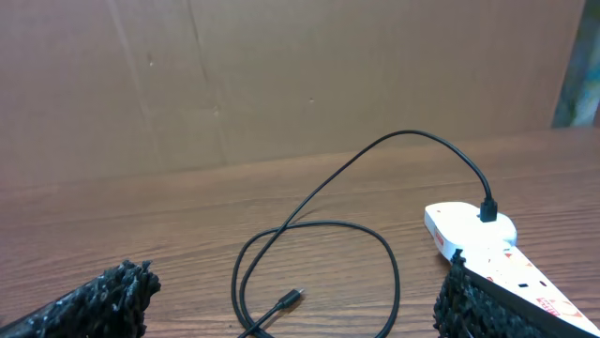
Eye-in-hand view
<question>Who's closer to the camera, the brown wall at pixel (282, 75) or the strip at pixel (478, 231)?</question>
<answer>the strip</answer>
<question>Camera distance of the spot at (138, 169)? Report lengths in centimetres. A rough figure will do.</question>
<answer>66 cm</answer>
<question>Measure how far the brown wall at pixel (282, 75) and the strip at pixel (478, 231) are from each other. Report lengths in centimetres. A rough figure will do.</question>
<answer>42 cm</answer>
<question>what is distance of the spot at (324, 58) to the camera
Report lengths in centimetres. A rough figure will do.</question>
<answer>56 cm</answer>
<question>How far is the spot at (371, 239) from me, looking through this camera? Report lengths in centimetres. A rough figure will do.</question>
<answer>38 cm</answer>
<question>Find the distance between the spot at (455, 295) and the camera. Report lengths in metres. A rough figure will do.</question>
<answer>0.09 m</answer>
